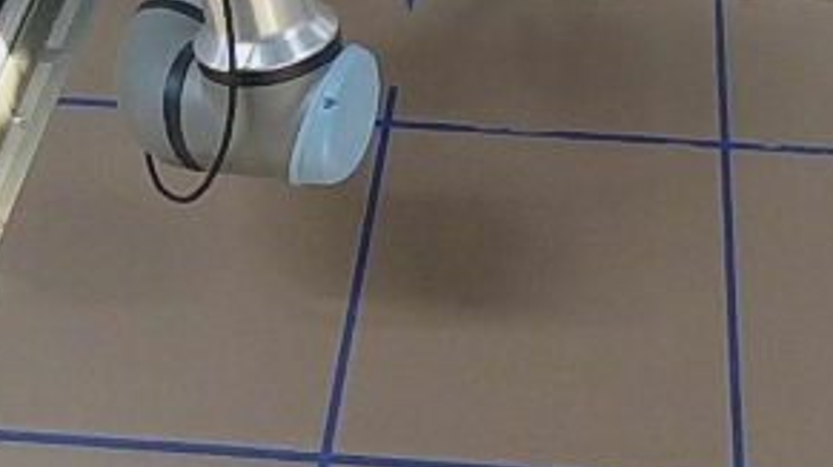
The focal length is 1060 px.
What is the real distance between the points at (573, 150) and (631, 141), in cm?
6.8
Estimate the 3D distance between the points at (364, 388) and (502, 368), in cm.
13.9
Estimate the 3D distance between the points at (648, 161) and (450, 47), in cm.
29.2
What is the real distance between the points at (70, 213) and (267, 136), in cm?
45.9
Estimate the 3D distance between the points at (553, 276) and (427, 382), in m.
0.18
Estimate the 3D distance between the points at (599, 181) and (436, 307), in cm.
23.9
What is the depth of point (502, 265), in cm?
114.4
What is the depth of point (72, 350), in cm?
108.3
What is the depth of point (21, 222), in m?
1.17
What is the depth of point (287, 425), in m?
1.04
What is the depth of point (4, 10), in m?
2.31
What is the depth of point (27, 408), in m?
1.05
